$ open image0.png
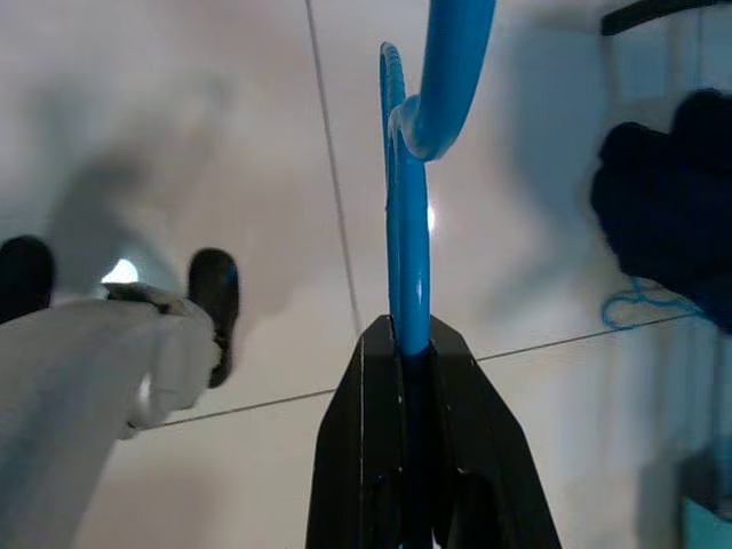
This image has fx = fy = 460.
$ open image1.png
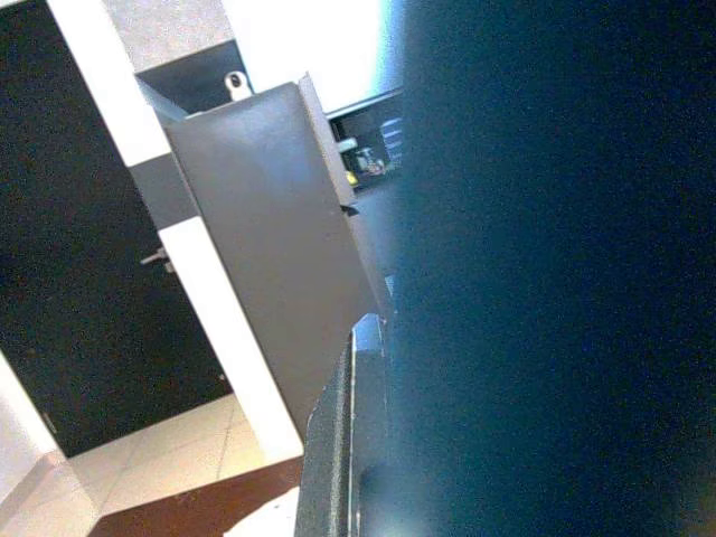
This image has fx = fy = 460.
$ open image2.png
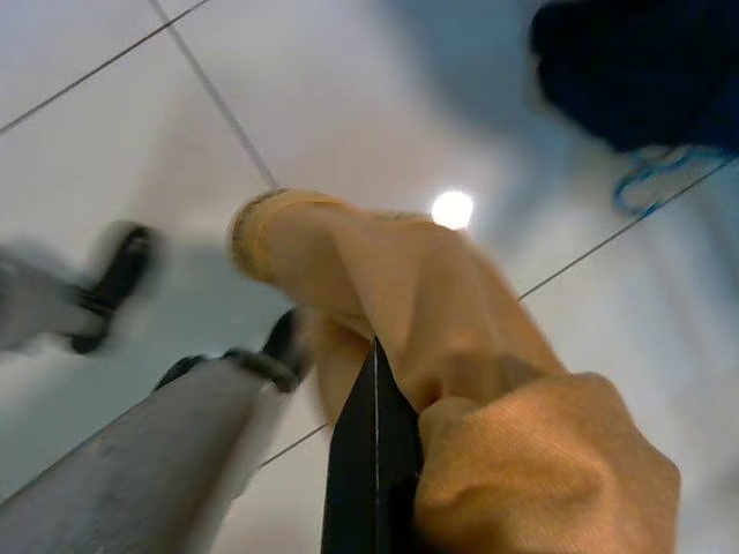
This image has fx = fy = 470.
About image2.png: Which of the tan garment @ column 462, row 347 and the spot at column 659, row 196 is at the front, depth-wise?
tan garment @ column 462, row 347
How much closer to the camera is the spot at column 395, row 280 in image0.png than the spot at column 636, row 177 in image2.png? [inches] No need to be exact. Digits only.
22
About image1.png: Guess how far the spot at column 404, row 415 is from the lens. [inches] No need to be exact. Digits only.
3
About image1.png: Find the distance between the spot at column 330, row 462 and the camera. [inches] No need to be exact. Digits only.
3
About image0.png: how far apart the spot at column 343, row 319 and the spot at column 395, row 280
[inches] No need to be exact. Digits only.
24
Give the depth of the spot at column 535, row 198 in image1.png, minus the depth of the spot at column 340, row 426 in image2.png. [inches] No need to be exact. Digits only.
-1
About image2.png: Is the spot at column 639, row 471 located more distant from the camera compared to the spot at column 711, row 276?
Nope
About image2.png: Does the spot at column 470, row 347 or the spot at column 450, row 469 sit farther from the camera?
spot at column 470, row 347
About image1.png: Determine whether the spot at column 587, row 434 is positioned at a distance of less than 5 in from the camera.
Yep
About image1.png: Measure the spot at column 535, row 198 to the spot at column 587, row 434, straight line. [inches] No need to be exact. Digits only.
1
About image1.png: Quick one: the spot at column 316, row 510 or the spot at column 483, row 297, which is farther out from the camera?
spot at column 316, row 510
